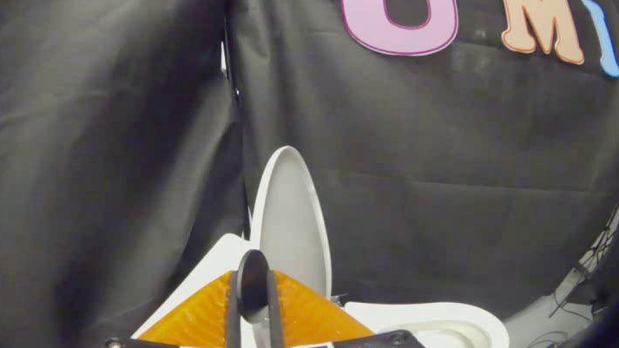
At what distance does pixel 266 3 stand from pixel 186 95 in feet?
0.998

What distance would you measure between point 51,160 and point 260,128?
1.362 feet

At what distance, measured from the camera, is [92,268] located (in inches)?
11.00

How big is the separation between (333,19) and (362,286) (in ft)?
2.550

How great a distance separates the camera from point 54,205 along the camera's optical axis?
0.741ft

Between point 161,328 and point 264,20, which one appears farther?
point 264,20

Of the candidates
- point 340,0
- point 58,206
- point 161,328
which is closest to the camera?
point 161,328

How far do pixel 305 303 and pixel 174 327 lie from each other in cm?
5.6

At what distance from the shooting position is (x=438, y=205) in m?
0.614

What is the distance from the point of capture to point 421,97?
0.539m

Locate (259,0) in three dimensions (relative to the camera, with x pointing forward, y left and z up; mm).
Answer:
(485, 92, 428)

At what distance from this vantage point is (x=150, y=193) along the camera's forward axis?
0.387m

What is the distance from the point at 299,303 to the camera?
0.367 ft

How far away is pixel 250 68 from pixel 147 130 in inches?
10.69

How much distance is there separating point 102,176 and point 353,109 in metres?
0.485

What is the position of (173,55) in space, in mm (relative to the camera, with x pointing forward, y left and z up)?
(381, 219, 224)

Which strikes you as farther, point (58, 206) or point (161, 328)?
point (58, 206)

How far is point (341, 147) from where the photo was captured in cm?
60.2

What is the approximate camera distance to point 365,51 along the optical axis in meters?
0.523

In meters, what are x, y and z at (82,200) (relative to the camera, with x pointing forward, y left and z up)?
(0.269, 0.283, -0.047)

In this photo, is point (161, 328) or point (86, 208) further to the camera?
point (86, 208)

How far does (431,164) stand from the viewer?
584mm

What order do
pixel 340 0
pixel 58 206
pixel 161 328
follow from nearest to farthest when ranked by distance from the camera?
pixel 161 328, pixel 58 206, pixel 340 0
